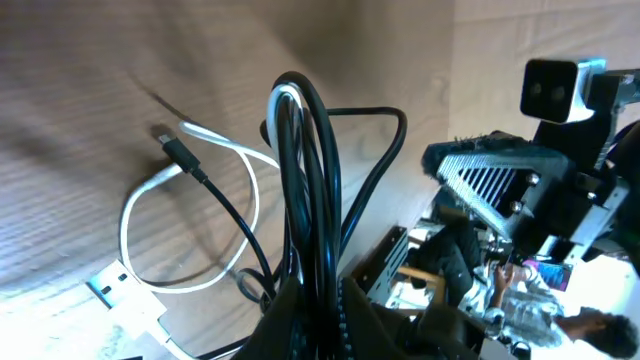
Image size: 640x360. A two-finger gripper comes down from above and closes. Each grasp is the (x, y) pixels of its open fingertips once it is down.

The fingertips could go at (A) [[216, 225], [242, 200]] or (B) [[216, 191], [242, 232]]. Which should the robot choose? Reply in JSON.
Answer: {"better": "A", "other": "too_narrow"}

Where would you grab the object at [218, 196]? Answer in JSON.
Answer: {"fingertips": [[217, 225], [239, 198]]}

